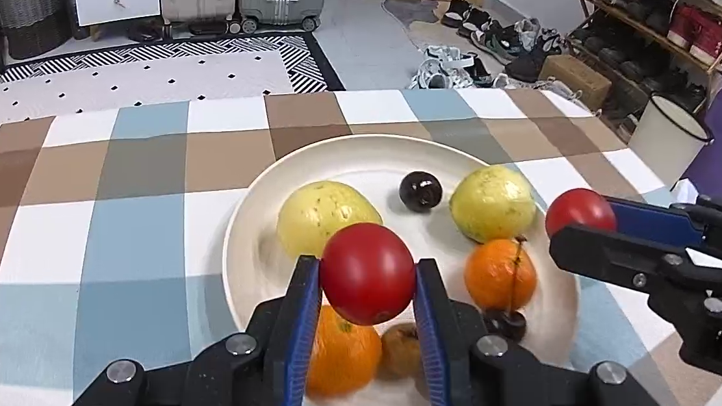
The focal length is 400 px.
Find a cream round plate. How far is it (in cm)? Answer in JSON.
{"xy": [372, 164], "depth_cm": 27.3}
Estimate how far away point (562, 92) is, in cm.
122.1
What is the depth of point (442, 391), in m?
0.072
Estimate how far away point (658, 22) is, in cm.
108.6
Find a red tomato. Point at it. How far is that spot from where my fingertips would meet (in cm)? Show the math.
Where the fingertips would meet: at (365, 268), depth ~ 13.1 cm
Red tomato: at (364, 266), depth ~ 11.0 cm
Forward = object depth - fingertip depth = 11.0 - 13.1 = -2.1 cm
Right of the fingertips ~ 0.0 cm
Down from the fingertips ~ -0.6 cm
Distance = sqrt(forward**2 + right**2 + down**2) = sqrt((-2.1)**2 + 0.0**2 + (-0.6)**2) = 2.2 cm
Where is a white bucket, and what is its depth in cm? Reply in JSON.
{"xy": [668, 137], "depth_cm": 91.8}
